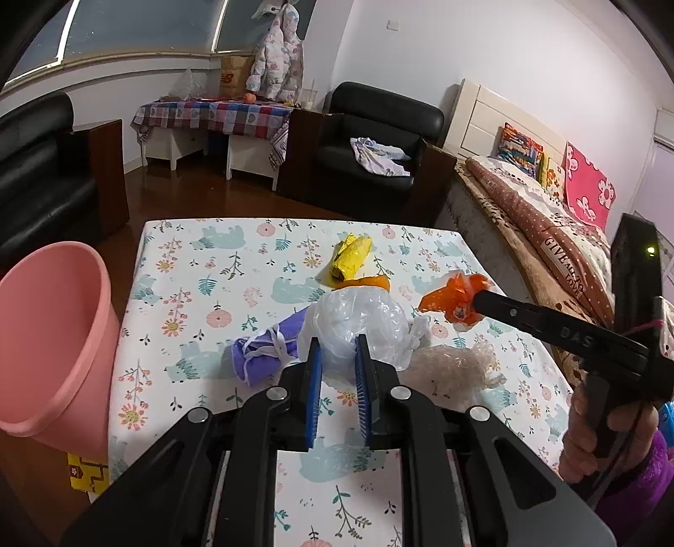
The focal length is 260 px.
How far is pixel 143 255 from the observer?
9.06 inches

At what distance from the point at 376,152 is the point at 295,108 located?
50.6 cm

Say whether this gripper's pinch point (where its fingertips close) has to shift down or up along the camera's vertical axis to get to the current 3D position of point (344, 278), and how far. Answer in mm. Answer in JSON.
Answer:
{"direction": "up", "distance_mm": 33}

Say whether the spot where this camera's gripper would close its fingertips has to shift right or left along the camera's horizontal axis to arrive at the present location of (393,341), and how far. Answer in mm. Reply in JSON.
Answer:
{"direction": "right", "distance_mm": 29}

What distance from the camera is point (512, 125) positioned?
133.1 centimetres

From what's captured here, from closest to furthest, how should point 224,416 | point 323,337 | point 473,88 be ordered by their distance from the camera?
point 224,416
point 323,337
point 473,88

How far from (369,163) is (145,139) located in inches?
67.75

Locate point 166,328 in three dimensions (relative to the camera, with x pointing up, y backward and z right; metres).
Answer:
(-0.045, -0.190, -0.152)

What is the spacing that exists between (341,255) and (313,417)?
0.231 metres

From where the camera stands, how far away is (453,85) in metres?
1.384

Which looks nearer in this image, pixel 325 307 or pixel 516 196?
pixel 325 307

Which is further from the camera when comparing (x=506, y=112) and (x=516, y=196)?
(x=506, y=112)

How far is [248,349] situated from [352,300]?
0.105 m

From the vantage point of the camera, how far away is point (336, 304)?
124mm

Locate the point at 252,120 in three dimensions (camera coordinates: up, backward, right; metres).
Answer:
(0.901, -1.234, -0.495)

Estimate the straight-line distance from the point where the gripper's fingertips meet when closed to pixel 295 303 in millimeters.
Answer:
133

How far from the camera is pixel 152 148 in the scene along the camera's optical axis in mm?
1436

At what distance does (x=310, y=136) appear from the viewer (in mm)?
1217

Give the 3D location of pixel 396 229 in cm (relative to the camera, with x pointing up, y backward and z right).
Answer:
(7.6, -40.2, 9.2)

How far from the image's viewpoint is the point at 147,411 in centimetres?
13.2

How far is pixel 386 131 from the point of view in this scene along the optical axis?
1.504 meters

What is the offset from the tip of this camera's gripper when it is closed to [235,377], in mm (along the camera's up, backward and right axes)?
(-44, -51, -80)

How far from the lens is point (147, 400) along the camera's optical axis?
138 mm

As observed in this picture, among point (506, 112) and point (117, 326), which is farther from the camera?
point (506, 112)

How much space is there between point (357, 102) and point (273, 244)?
1.657m

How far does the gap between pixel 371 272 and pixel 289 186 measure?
1268mm

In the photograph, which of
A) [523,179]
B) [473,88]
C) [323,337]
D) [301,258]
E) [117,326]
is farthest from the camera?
[473,88]
